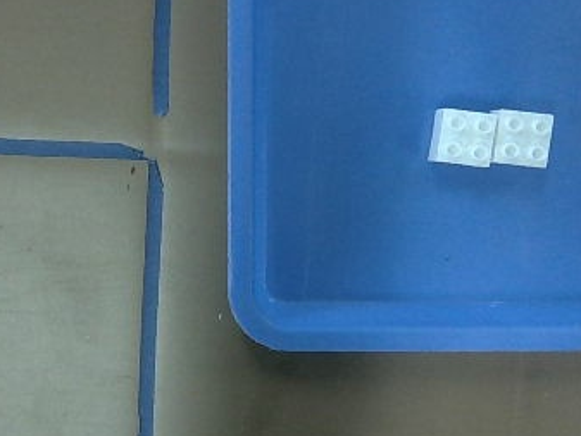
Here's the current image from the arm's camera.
Input: Camera distance of point (388, 316)? [meters]
Output: 0.508 m.
Input: Kindly provide the distance between point (388, 316) and point (426, 83). [meters]
Output: 0.146 m.
Input: How much is the distance from point (243, 190) to point (500, 400)? [meters]
Output: 0.220 m.
Input: How far does the camera sit from point (23, 197)? [meters]
Output: 0.488 m.
Input: Point (23, 197) is how far from point (261, 231)? [meters]
Output: 0.151 m.
